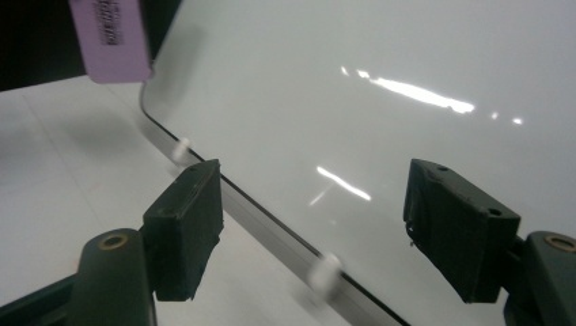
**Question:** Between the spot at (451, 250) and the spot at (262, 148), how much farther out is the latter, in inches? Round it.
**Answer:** 5

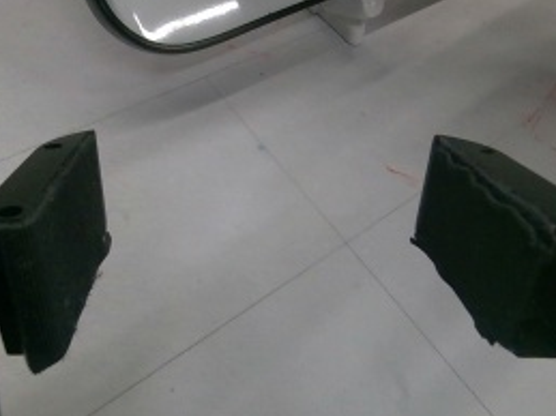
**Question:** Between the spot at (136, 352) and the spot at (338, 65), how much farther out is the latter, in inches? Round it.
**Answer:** 3

